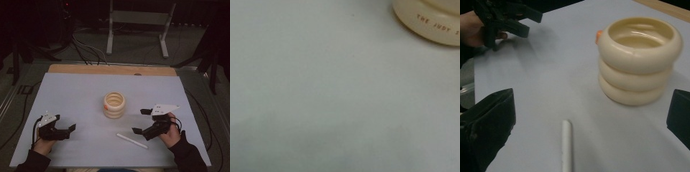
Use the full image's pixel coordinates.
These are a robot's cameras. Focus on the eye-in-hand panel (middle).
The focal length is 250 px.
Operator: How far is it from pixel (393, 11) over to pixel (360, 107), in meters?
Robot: 0.145 meters
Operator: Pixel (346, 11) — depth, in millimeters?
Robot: 258 millimeters
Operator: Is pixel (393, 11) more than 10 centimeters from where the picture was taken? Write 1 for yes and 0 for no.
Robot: 1
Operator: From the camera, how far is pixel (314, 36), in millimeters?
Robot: 219 millimeters
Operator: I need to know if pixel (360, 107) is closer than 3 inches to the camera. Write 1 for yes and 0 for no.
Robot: 0
